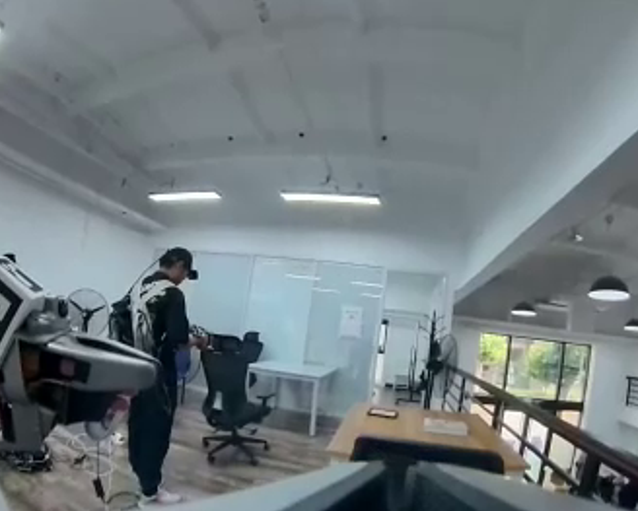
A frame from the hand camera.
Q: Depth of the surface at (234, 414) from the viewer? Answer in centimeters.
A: around 244.7cm
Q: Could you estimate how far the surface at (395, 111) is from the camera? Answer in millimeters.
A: around 3072mm
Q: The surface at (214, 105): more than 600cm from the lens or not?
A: nope
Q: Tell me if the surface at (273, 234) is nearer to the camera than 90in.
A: nope
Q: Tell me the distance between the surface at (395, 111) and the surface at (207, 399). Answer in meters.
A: around 3.411m
